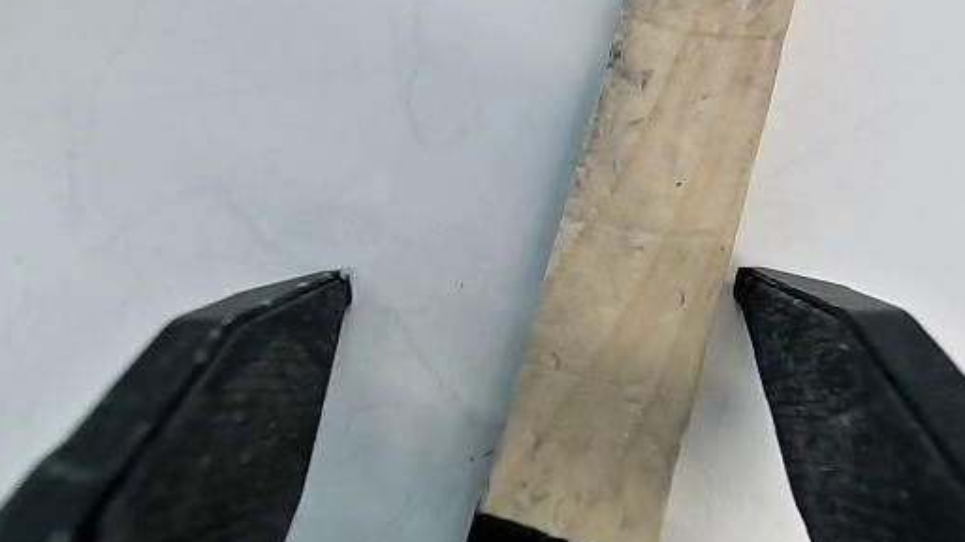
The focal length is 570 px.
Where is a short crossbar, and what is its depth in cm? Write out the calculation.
Location: (676, 174)
Opposite edges: (553, 244), (722, 289)
Apparent span = sqrt((722 - 553)**2 + (289 - 244)**2) = 175 px
Physical span ~ 2.8 cm
Depth = focal length * physical span / apparent span = 570 * 2.8 / 175 = 9.1 cm
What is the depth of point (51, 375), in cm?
10.4
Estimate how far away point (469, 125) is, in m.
0.108
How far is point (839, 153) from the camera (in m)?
0.107
